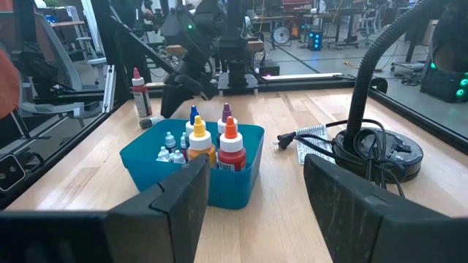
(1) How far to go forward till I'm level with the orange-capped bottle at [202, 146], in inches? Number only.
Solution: 6.4
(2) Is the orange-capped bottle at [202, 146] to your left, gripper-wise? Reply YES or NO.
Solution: YES
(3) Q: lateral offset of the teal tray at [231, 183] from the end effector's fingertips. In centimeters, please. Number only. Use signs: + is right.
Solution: -1.6
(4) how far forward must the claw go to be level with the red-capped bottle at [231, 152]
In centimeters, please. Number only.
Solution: 14.9
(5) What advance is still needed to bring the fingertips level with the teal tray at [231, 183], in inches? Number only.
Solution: 5.6
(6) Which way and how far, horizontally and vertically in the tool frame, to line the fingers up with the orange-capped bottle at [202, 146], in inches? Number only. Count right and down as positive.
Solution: -2.0, 2.3
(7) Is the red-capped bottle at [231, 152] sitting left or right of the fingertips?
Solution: left
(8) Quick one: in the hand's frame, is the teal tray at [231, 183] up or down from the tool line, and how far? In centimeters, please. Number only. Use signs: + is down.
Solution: 9.8
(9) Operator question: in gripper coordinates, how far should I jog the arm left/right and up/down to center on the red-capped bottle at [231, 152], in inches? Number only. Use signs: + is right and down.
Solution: -0.6, 2.4
